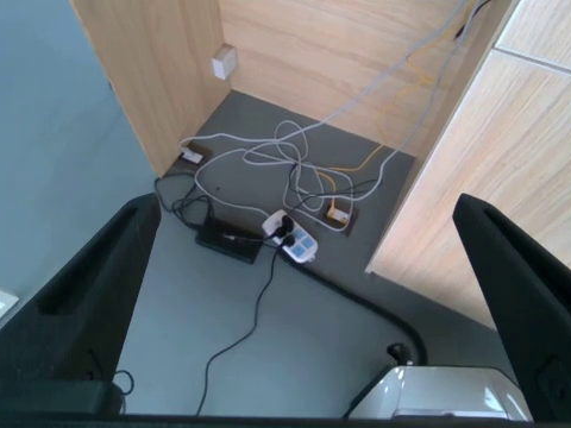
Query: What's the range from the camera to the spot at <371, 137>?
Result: approx. 122.4 cm
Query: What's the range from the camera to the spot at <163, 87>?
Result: approx. 102.7 cm
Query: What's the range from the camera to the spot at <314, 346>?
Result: approx. 97.3 cm
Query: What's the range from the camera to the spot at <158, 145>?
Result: approx. 110.2 cm
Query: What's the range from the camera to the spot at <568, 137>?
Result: approx. 49.3 cm
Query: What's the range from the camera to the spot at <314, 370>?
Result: approx. 94.7 cm
